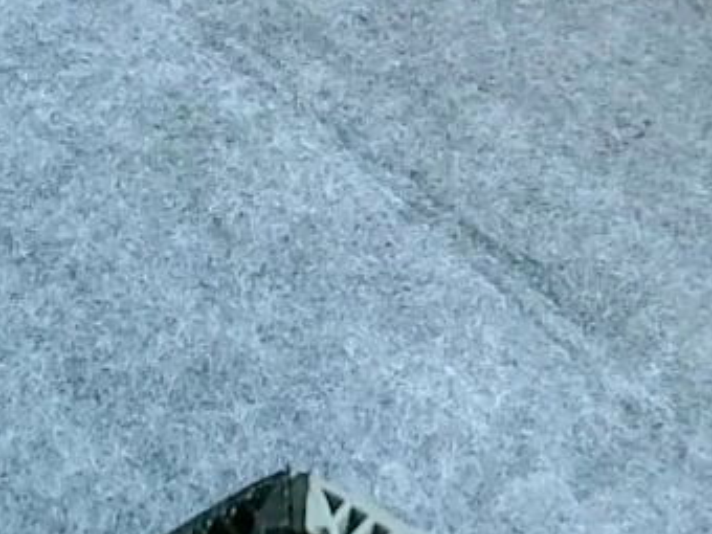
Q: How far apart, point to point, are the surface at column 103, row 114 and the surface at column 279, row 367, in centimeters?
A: About 6.5 centimeters.
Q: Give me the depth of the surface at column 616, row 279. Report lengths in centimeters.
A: The surface at column 616, row 279 sits about 19.1 centimeters away.
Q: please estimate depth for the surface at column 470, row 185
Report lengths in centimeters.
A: 19.7 centimeters from the camera.
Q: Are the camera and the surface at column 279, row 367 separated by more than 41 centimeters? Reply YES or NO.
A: NO
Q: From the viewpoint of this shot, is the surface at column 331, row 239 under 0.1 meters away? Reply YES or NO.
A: NO
